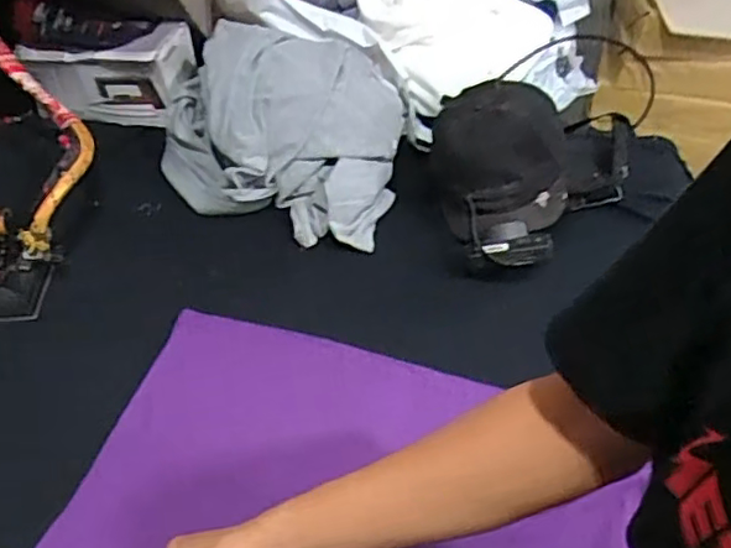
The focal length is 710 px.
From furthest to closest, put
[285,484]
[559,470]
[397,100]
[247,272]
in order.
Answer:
[397,100] > [247,272] > [285,484] > [559,470]

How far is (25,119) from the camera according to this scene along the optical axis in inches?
42.46

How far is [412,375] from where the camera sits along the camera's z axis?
0.756 m

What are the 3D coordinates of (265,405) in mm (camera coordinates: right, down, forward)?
(-107, 140, 738)

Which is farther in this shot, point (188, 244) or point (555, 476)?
point (188, 244)

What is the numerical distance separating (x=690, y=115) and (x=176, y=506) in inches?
52.35

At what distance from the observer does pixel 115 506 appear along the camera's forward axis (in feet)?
2.108

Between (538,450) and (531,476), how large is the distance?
2.0cm

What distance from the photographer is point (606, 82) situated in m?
1.468

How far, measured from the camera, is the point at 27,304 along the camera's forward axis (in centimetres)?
81.7

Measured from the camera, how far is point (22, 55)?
38.21 inches

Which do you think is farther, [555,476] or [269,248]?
[269,248]

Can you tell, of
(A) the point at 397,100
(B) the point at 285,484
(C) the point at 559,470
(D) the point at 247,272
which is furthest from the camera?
(A) the point at 397,100

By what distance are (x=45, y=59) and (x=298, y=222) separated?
443mm

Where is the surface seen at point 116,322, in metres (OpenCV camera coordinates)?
(-0.307, 0.060, 0.848)

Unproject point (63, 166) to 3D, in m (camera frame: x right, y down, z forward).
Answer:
(-0.356, -0.126, 0.820)

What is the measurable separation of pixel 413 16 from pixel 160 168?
0.429 m

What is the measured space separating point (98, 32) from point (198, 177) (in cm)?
27.2

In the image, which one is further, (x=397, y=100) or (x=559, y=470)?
(x=397, y=100)

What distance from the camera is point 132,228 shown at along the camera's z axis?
0.933 metres

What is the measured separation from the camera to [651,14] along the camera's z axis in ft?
4.697

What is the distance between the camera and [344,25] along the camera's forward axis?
3.466ft

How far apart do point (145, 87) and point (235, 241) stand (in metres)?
0.300
